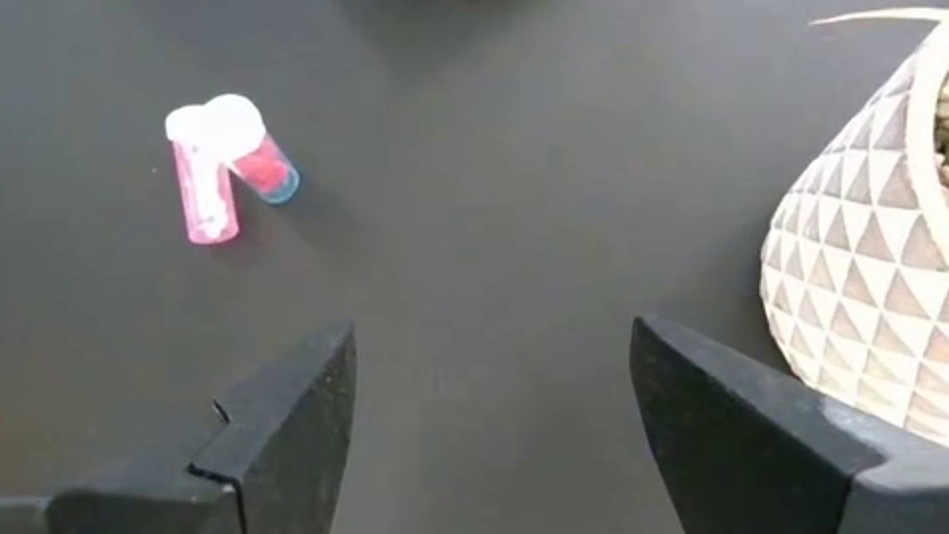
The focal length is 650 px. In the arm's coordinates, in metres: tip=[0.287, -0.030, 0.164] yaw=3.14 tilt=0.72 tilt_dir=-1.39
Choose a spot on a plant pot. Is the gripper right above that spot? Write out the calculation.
Plant pot: pixel (902, 333)
Spot straight below the gripper: (538, 425)
Error right in the image ~ 0.104 m
Error up in the image ~ 0.018 m
Image right, in the arm's axes = (cos(yaw), sin(yaw)) = (cos(3.14), sin(3.14)) = (-1.000, 0.002)
Image up, in the arm's axes = (-sin(yaw), cos(yaw)) = (-0.002, -1.000)
Move = error right * image right + error up * image up = 0.104 * (-1.000, 0.002) + 0.018 * (-0.002, -1.000) = (-0.104, -0.018) m
Target = tip + move = (0.287, -0.030) + (-0.104, -0.018) = (0.183, -0.048) m
Length of the move = sqrt((-0.104)**2 + (-0.018)**2) = 0.106 m
Lined up (within 0.02 m)? 0.106 >= 0.02, so no
